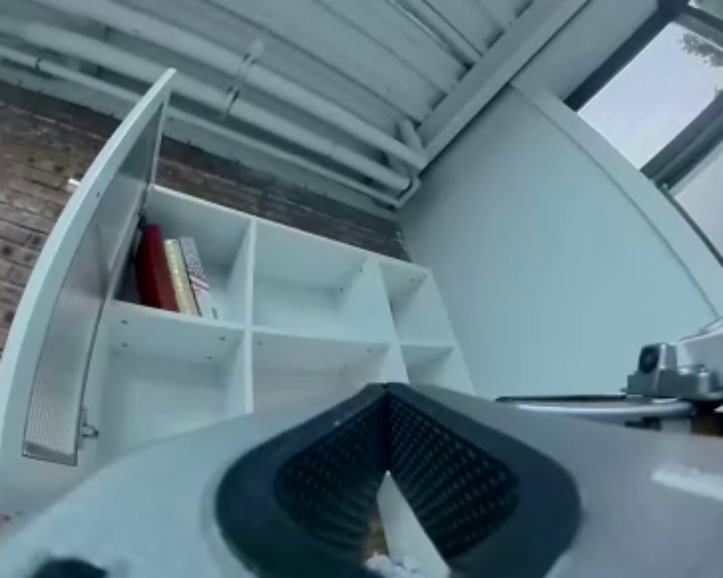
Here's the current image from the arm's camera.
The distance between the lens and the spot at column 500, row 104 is 53 in.
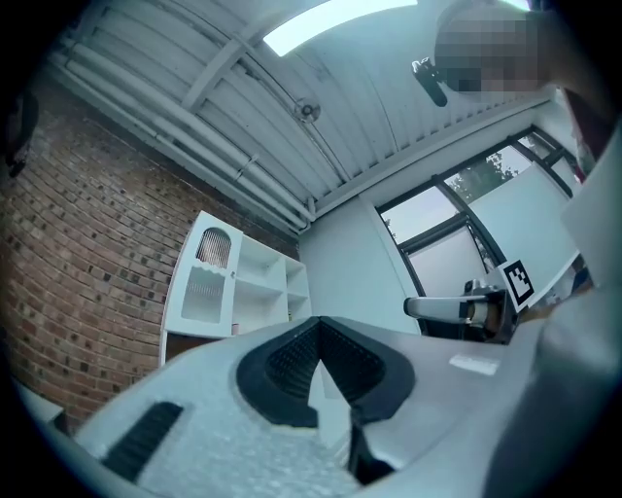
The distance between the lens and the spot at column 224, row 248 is 31 in.
